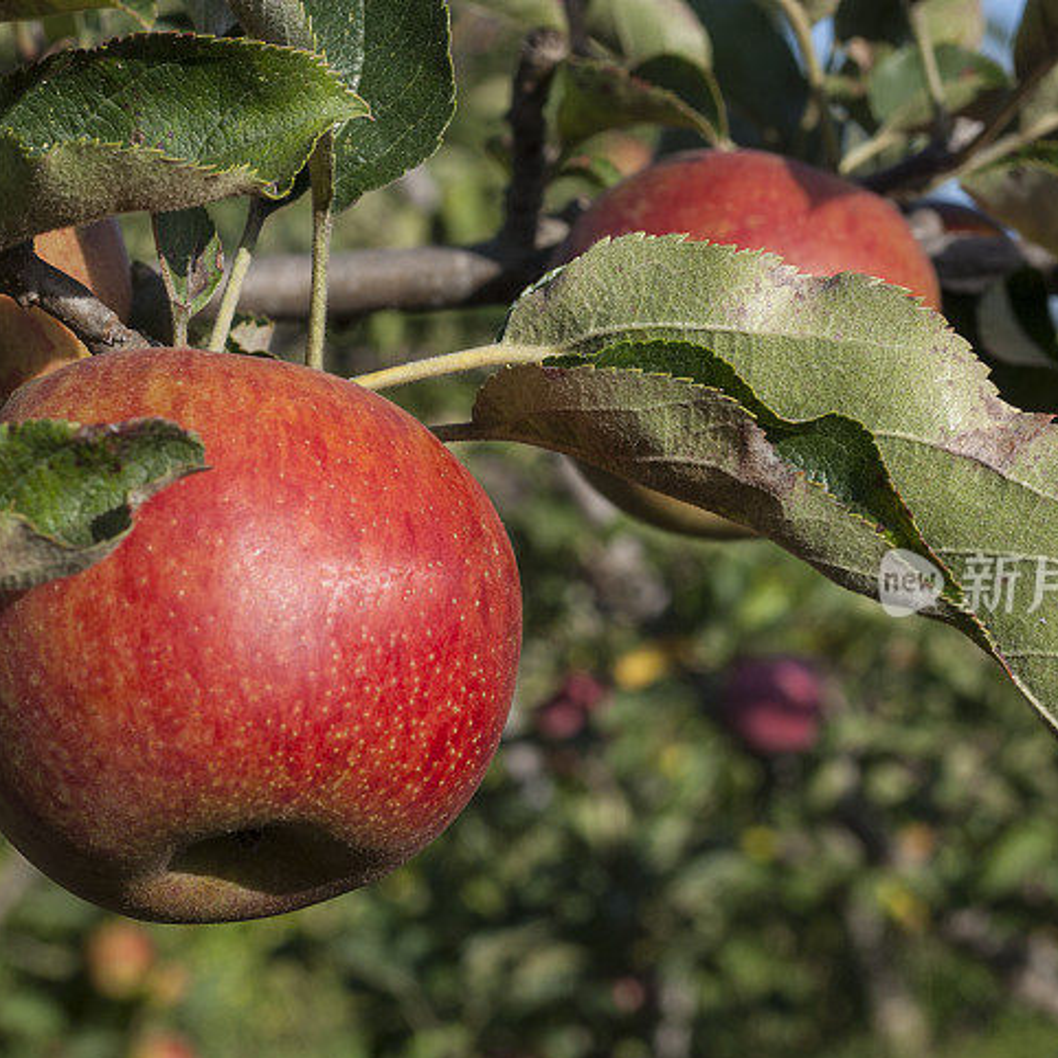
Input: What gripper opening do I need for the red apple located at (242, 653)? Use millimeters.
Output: Around 75 millimeters, I'd say.
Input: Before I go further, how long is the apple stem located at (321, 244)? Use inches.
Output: close to 1.3 inches
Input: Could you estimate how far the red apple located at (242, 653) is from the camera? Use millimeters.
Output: Looks like 274 millimeters.
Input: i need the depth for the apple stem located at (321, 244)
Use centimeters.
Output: Roughly 30.3 centimeters from the viewpoint.
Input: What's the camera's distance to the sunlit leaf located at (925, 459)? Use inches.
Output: Around 11.3 inches.
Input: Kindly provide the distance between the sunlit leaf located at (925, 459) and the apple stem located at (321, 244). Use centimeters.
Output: They're about 8.5 centimeters apart.
